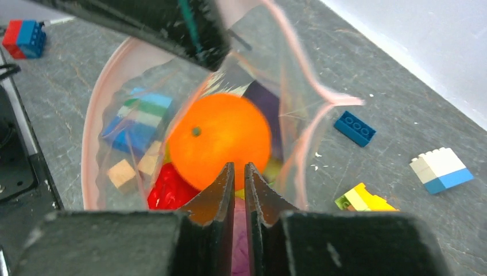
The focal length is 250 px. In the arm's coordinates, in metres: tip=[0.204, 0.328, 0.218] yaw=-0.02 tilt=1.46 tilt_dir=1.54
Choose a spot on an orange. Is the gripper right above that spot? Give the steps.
Orange: pixel (220, 135)
Spot straight below the gripper: (218, 237)
Gap right in the image ≈ -0.012 m
Gap up in the image ≈ 0.024 m
Image right, in the arm's axes = (cos(yaw), sin(yaw)) = (cos(-0.02), sin(-0.02)) = (1.000, -0.020)
Image up, in the arm's axes = (-sin(yaw), cos(yaw)) = (0.020, 1.000)
Move = gap right · image right + gap up · image up = -0.012 · (1.000, -0.020) + 0.024 · (0.020, 1.000) = (-0.012, 0.024) m
Goal = tip + move = (0.204, 0.328) + (-0.012, 0.024) = (0.192, 0.352) m
Distance to move = √((-0.012)² + 0.024²) = 0.027 m
Lined up (within 0.02 m)? 0.027 ≥ 0.02, so no
